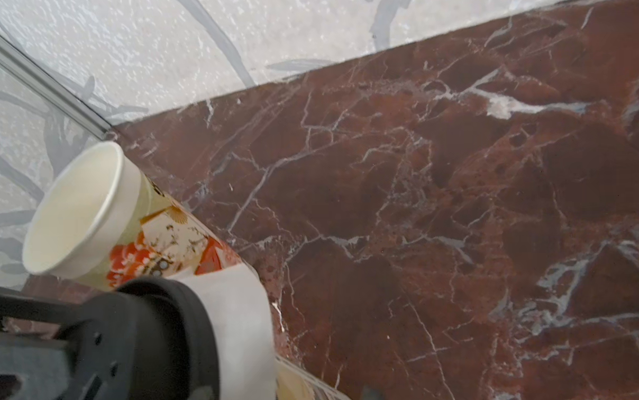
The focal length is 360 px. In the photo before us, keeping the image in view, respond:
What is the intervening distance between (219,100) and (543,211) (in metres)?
0.430

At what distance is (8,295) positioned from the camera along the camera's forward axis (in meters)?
0.162

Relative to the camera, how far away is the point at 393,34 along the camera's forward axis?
0.423 m

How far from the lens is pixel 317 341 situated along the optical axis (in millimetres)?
280

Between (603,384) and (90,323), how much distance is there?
0.816ft

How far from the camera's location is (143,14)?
1.528 ft

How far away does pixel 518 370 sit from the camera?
8.68 inches

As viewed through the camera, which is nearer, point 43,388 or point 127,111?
point 43,388

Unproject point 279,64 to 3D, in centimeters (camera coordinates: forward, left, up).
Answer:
(49.0, 5.8, 17.4)

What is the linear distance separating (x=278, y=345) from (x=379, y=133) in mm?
204

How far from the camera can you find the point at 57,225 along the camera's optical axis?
0.230 meters

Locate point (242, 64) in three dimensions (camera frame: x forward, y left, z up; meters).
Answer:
(0.505, 0.113, 0.182)

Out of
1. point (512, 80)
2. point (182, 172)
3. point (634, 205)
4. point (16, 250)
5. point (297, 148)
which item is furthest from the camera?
point (16, 250)

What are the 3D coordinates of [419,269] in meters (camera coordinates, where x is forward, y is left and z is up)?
(0.273, -0.072, -0.048)

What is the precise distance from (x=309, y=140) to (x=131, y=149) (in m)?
0.370

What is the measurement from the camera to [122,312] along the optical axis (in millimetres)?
111

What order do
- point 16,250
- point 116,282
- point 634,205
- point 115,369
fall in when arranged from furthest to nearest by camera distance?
point 16,250 → point 634,205 → point 116,282 → point 115,369

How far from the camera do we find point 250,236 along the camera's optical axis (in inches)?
14.39

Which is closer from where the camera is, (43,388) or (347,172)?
(43,388)

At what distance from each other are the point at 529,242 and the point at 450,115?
0.409ft

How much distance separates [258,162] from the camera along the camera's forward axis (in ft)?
1.366

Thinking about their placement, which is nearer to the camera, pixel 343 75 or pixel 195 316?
pixel 195 316

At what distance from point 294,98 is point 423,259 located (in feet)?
0.836
